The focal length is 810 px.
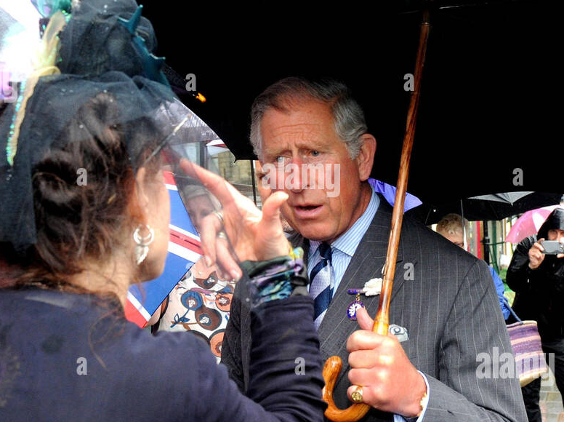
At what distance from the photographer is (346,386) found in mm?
2053

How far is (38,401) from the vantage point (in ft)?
4.23

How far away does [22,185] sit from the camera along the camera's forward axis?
1344 millimetres

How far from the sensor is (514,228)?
11052mm

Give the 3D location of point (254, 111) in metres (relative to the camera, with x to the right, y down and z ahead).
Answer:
(-0.08, -0.30, 2.48)

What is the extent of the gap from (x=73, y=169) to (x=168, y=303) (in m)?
2.84

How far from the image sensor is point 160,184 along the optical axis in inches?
60.3

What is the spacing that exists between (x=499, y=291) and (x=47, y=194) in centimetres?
582

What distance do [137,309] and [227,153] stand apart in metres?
4.31

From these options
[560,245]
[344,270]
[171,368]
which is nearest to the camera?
[171,368]

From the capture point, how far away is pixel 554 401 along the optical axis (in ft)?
32.0

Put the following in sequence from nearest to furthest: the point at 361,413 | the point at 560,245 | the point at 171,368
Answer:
the point at 171,368, the point at 361,413, the point at 560,245

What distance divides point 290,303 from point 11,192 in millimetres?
590

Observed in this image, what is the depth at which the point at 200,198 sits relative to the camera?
1.75 meters

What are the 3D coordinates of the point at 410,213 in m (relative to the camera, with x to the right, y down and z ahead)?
(0.39, 0.01, 2.41)

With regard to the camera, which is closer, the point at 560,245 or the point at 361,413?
the point at 361,413

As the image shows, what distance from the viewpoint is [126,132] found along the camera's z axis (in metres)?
1.43

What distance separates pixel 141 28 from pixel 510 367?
121cm

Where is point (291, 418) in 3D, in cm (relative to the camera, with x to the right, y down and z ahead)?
(2, 39, 151)

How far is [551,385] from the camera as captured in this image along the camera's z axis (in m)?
10.5

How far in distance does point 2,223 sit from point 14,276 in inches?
3.8

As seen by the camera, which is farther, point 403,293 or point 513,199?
point 513,199

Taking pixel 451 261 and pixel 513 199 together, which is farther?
pixel 513 199
